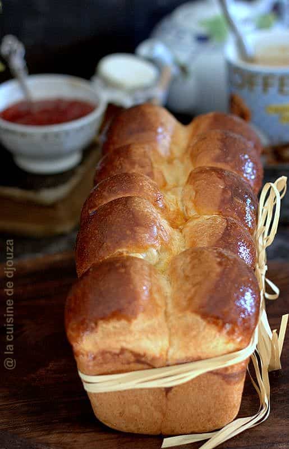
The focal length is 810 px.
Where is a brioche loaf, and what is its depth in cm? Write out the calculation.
Pixel: (168, 265)
Opposite edges: (155, 431), (179, 124)
Apparent size = √((179 − 155)² + (431 − 124)²) = 308 px
Physical size ≈ 19.2 cm
Distance from the camera = focal length × physical size / apparent size = 810 × 19.2 / 308 = 50.5 cm
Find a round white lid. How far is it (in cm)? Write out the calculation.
Pixel: (127, 71)
Opposite edges: (97, 66), (157, 76)
Apparent size = √((157 − 97)² + (76 − 66)²) = 61 px
Physical size ≈ 6.9 cm
Distance from the camera = focal length × physical size / apparent size = 810 × 6.9 / 61 = 91.6 cm
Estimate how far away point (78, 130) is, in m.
0.796
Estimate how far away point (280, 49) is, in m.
0.814
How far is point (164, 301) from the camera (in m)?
0.484
